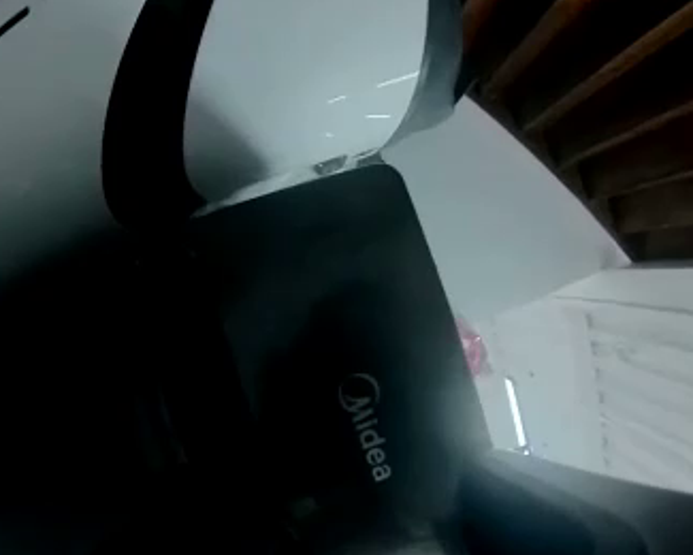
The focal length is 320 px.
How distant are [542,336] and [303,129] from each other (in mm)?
3661

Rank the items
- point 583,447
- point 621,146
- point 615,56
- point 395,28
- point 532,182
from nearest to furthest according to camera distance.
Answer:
point 395,28 → point 615,56 → point 621,146 → point 532,182 → point 583,447

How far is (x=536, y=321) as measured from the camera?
3240 mm

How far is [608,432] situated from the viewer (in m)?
2.475

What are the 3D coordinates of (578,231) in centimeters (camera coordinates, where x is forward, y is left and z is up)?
(174.7, -145.6, 30.6)

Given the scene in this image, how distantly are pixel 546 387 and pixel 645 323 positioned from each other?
1.797m

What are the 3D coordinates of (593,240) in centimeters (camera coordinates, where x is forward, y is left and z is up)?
(175.8, -159.1, 26.0)

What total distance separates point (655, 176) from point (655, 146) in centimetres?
14.7

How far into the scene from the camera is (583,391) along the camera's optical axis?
8.542 feet

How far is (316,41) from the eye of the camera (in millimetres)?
317

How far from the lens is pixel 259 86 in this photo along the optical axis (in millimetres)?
325

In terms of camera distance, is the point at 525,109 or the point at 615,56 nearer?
the point at 615,56

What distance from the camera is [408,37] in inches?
12.91

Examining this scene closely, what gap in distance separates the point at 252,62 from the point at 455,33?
0.859 feet

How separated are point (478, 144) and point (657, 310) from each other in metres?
1.502

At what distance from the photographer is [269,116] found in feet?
1.156

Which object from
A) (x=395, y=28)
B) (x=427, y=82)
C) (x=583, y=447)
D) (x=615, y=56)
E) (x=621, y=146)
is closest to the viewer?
(x=395, y=28)

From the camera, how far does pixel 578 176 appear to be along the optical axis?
1650mm

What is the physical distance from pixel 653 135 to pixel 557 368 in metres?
2.688

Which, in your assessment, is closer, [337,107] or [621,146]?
[337,107]

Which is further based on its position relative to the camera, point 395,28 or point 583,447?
point 583,447

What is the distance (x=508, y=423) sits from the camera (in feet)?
13.765

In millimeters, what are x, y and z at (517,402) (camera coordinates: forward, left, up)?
(4062, -2417, -1786)
